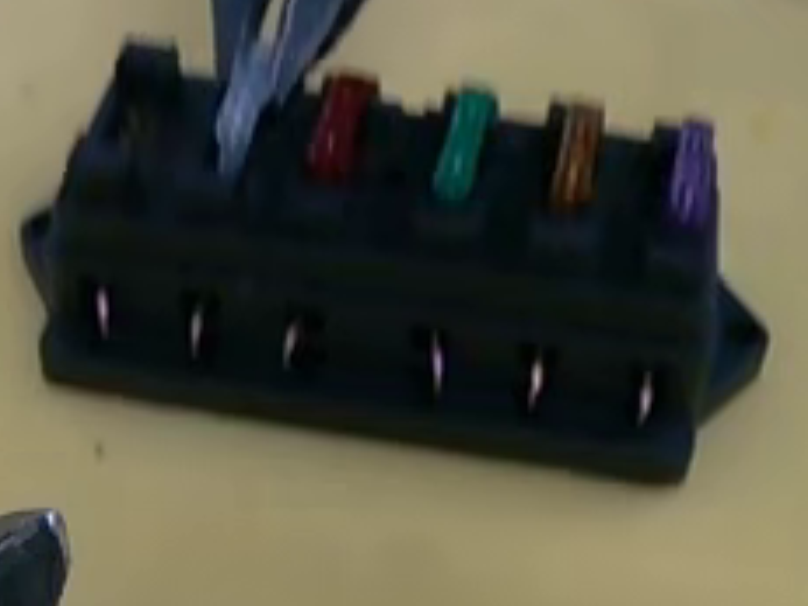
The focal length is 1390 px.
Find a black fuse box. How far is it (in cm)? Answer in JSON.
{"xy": [505, 327], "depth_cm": 19.4}
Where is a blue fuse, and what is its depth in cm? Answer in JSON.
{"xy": [690, 187], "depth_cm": 19.4}
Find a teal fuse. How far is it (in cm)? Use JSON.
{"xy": [473, 103], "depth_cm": 19.7}
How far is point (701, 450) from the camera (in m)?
0.207
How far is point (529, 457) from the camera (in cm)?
20.1
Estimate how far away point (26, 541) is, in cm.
9.8
